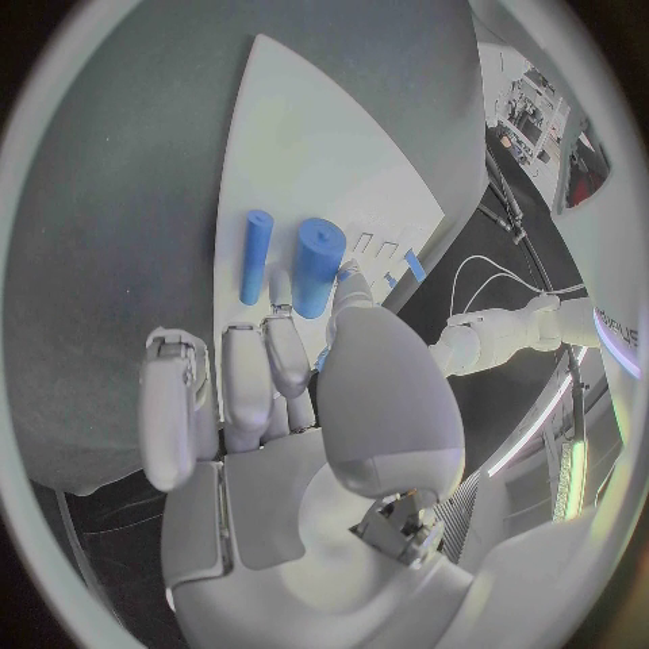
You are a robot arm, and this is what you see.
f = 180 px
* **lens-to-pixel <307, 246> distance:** 10.5 centimeters.
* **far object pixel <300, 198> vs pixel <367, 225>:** Pixel <367, 225>.
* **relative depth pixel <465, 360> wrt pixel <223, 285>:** 20.3 centimeters.
